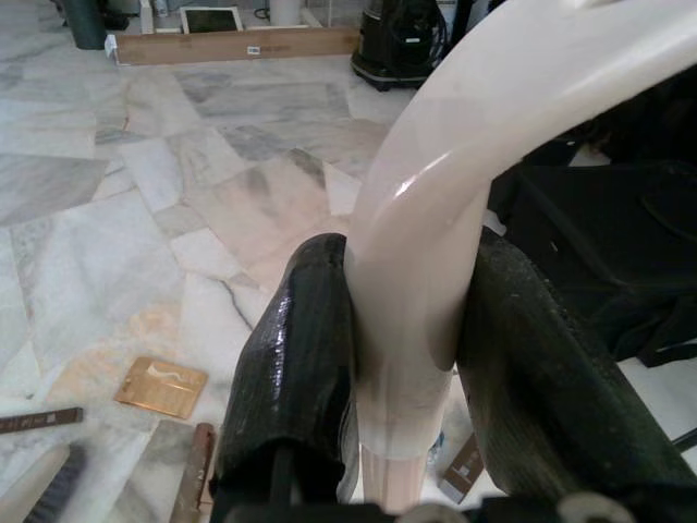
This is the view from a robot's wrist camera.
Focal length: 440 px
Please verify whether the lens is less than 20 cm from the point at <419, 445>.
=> yes
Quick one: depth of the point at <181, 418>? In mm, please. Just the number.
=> 773
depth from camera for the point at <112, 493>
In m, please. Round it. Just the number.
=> 0.69
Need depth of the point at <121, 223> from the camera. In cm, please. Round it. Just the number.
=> 109
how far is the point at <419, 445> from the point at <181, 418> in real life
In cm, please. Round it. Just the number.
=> 77
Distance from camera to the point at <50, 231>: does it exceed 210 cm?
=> no
